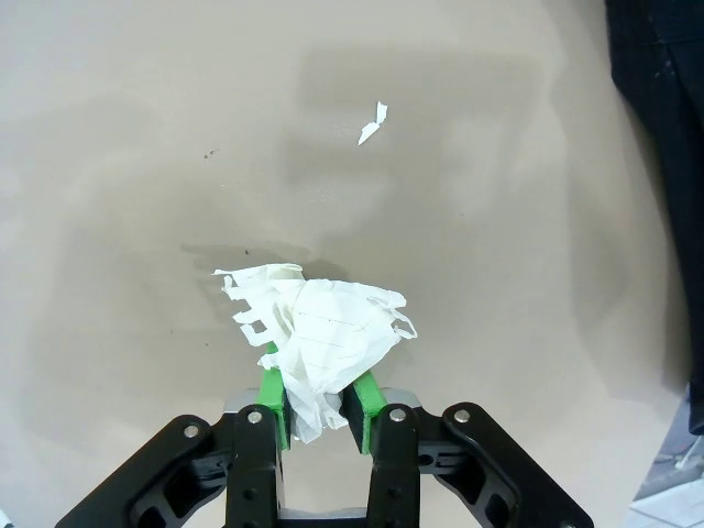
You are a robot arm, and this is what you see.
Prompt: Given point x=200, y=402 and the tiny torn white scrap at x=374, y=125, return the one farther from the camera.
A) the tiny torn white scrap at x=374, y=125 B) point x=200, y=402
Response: B

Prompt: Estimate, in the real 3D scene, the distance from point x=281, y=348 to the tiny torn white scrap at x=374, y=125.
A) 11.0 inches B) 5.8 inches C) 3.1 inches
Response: C

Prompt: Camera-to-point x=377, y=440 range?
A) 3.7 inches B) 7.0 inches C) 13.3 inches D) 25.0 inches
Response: A

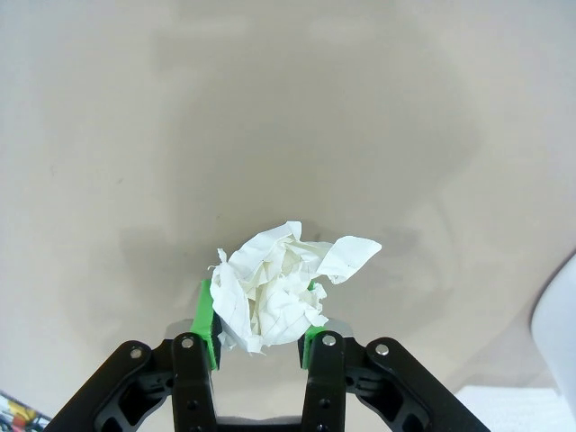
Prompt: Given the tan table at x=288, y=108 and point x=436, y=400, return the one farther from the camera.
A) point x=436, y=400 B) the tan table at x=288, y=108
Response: B

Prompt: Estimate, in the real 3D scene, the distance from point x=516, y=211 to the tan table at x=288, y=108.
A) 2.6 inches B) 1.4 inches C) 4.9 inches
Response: C

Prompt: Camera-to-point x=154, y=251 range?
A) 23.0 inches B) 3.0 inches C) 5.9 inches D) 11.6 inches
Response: C

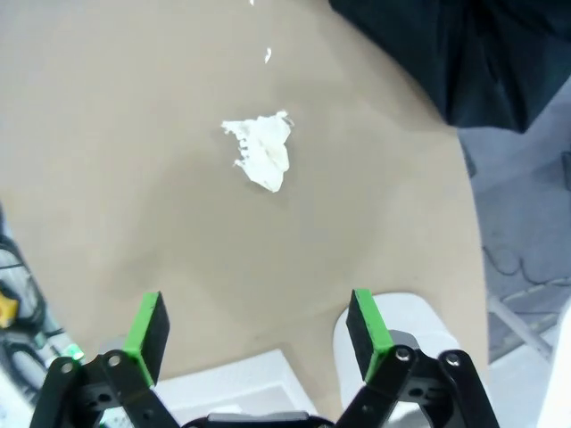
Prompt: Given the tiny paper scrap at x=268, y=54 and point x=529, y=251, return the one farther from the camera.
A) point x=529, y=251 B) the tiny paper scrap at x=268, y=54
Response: A

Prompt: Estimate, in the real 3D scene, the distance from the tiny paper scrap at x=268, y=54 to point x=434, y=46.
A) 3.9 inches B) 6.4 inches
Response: B

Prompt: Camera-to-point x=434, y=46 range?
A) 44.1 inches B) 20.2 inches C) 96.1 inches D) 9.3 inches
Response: D

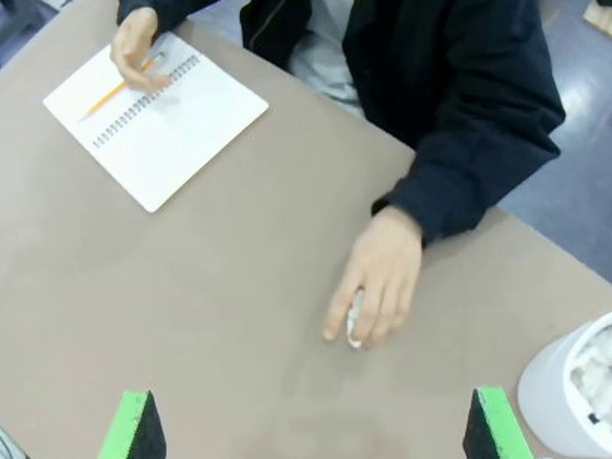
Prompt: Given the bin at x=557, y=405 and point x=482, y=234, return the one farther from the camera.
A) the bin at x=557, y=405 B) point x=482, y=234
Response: B

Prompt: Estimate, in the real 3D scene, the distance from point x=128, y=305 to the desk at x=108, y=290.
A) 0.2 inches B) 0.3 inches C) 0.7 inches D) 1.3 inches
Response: D

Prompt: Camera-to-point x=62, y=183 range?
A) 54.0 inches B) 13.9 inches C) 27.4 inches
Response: C

